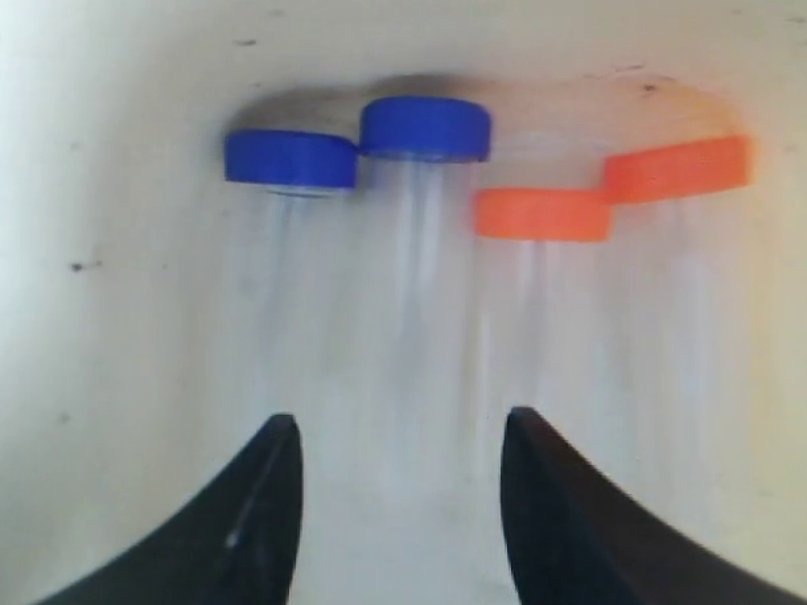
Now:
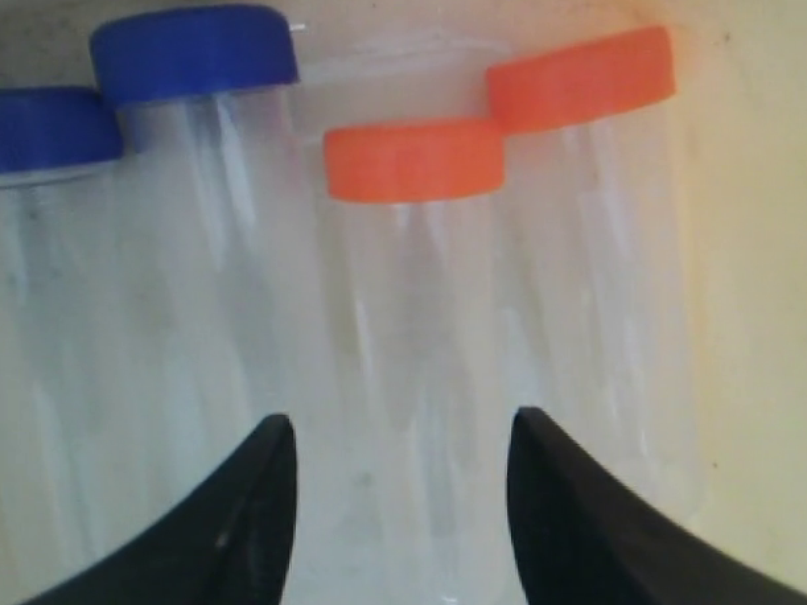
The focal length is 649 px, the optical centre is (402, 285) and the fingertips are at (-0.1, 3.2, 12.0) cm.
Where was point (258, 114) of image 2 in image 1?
[455, 179]
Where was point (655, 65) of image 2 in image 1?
[733, 162]
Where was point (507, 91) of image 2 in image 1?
[618, 174]
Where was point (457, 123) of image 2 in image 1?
[576, 192]
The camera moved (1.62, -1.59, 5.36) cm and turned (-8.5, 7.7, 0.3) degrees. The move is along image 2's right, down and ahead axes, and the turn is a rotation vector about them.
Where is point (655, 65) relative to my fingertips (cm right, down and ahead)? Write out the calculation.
In image 1: (733, 162)
Lens distortion: small, but the point shifts too little to triangulate reliably
Depth ≈ 13.6 cm
Right of the camera = (x - centre x) * depth / focal length = (655 - 402) * 13.6 / 649 = 5.3 cm
Down from the camera = (y - centre y) * depth / focal length = (65 - 285) * 13.6 / 649 = -4.6 cm
Offset = (right, down, depth) - fingertips = (5.3, -4.6, 13.6) - (-0.1, 3.2, 12.0) = (5.4, -7.8, 1.6) cm
Between the fingers? no
